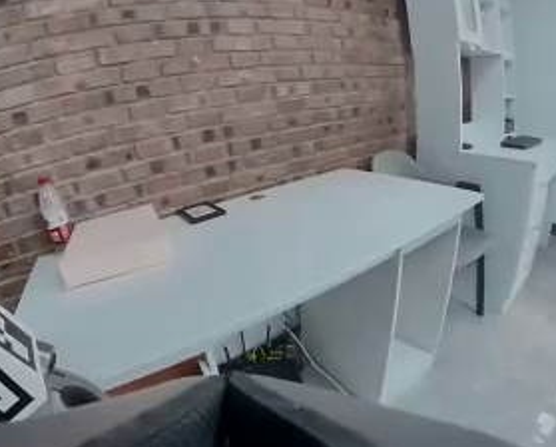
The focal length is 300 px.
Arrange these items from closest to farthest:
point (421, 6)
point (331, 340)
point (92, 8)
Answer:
1. point (92, 8)
2. point (331, 340)
3. point (421, 6)

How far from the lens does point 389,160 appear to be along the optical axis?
139.3 centimetres

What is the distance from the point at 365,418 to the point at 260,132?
1077mm

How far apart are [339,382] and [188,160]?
0.998 meters

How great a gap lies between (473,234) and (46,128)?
1647 millimetres

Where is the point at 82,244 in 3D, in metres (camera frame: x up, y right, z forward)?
(-0.050, -0.468, 0.628)

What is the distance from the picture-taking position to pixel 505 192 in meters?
1.230

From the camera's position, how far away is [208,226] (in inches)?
32.82

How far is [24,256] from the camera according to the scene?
710 mm

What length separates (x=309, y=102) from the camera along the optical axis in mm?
1171

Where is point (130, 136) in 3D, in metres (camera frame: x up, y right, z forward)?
(0.269, -0.442, 0.823)

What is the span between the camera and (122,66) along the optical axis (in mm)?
755

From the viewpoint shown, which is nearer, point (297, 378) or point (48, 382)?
point (48, 382)

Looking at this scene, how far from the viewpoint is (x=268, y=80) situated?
3.426ft

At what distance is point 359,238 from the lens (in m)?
0.671

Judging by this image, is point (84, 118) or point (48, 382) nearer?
point (48, 382)

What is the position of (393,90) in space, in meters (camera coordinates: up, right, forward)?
(0.668, 0.600, 1.448)

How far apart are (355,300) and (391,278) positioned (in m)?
0.175

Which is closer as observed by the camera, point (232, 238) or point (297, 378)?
point (232, 238)

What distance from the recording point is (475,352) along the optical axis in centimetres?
116.5

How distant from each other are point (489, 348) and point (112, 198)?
161.7cm

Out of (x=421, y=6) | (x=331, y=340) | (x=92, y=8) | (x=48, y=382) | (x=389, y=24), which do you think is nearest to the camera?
(x=48, y=382)

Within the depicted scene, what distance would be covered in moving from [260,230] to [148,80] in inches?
22.50
